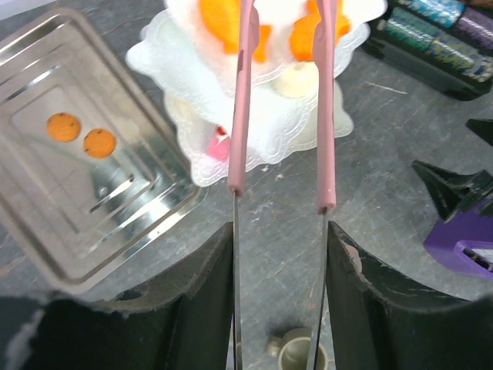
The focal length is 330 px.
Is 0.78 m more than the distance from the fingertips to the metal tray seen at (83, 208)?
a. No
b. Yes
b

